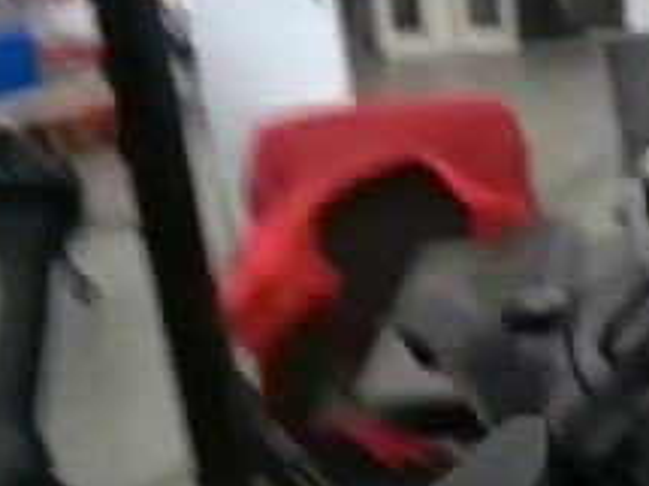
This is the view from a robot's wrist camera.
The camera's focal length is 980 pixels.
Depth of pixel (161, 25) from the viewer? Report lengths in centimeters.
~65.3 centimeters.
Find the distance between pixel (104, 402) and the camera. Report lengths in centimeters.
~346.5 centimeters.
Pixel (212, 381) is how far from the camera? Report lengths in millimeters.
~695 millimeters.
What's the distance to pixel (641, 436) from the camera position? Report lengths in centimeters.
~31.6 centimeters.
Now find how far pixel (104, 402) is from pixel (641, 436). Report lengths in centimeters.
~328.5 centimeters.
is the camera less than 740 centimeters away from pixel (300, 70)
Yes.
